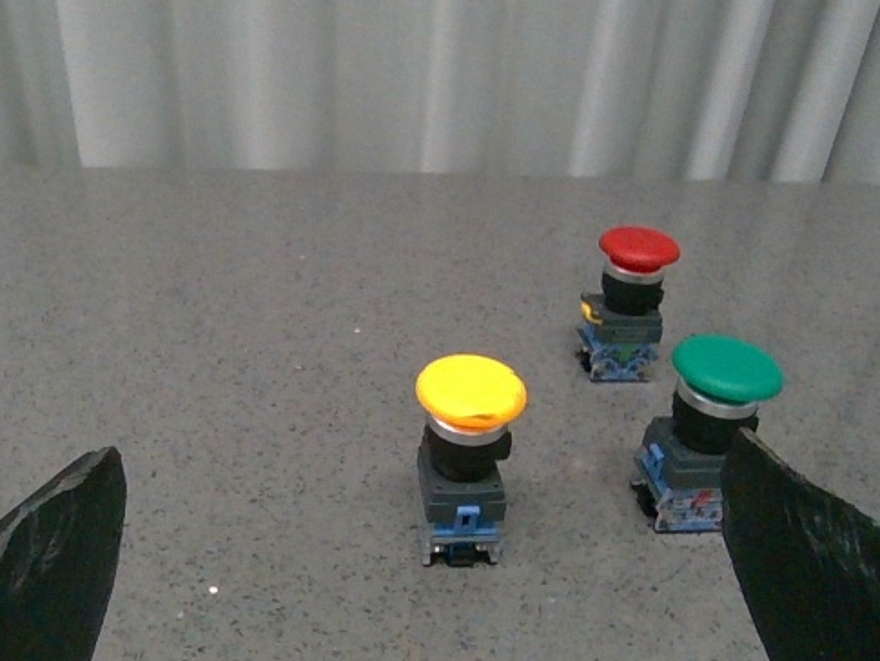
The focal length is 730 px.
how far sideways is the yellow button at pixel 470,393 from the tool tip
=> Approximately 3.4 centimeters to the right.
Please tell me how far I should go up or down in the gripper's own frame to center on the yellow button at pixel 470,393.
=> It's 8.3 centimeters down.
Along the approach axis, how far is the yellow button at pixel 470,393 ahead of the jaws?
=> 12.5 centimeters in the pointing direction.
